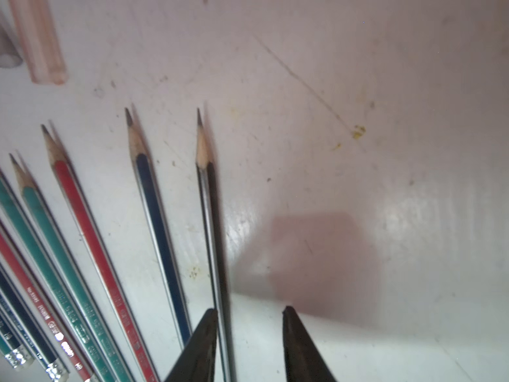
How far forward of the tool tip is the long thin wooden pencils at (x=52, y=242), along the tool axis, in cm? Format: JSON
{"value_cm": 4.0}
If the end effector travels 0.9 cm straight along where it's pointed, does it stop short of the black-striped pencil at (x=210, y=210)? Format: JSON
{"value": true}
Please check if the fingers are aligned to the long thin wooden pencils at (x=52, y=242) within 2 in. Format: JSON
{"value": false}
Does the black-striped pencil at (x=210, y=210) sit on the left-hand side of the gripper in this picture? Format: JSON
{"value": true}
